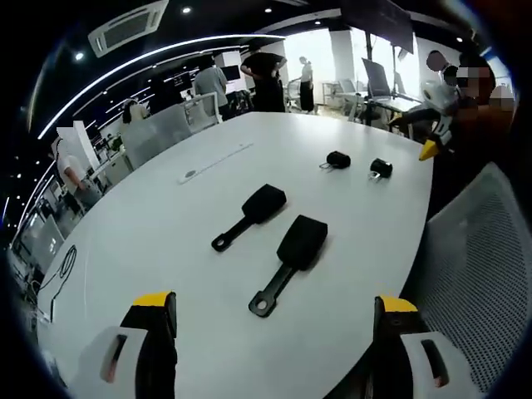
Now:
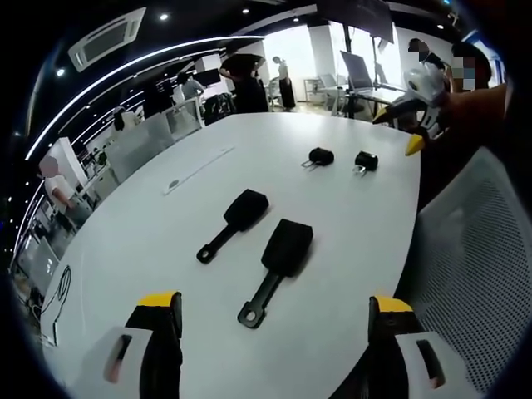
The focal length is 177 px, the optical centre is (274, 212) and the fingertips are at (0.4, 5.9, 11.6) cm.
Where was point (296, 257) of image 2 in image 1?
[310, 252]
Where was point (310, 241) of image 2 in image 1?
[324, 238]
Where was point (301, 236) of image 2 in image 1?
[316, 232]
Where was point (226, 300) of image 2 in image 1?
[238, 289]
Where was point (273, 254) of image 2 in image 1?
[288, 248]
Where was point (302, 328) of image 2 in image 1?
[311, 321]
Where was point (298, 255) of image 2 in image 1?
[312, 250]
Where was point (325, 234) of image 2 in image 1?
[339, 233]
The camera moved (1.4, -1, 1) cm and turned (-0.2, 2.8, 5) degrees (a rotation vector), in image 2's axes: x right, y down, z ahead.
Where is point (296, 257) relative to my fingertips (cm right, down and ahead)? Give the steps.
Same point in image 1: (310, 252)
Lens distortion: small
With the camera's turn undone = (310, 252) rotated by (0.2, -2.8, -5) degrees = (304, 248)
Disparity in y = 248 − 257 = -9 px, too small to triangulate
Depth by eye ≈ 22.2 cm
Right of the camera ≈ 2.9 cm
Down from the camera ≈ 5.8 cm
From the fingertips = (right, down, depth) − fingertips = (2.9, 5.8, 22.2) − (0.4, 5.9, 11.6) = (2.5, -0.1, 10.6) cm
If I closed now, would that point be between the fingertips? no
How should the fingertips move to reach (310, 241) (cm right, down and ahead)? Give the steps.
Same point in image 1: (324, 238)
Lens distortion: small
With the camera's turn undone = (324, 238) rotated by (0.2, -2.8, -5) degrees = (317, 233)
Disparity in y = 233 − 241 = -8 px, too small to triangulate
Depth by eye ≈ 24.6 cm
Right of the camera = (x − centre x) × depth ÷ focal length = (310 − 274) × 24.6 ÷ 177 = 5.0 cm
Down from the camera = (y − centre y) × depth ÷ focal length = (241 − 212) × 24.6 ÷ 177 = 4.0 cm
From the fingertips = (right, down, depth) − fingertips = (5.0, 4.0, 24.6) − (0.4, 5.9, 11.6) = (4.6, -1.9, 13.0) cm
If I closed now, would that point be between the fingertips? no
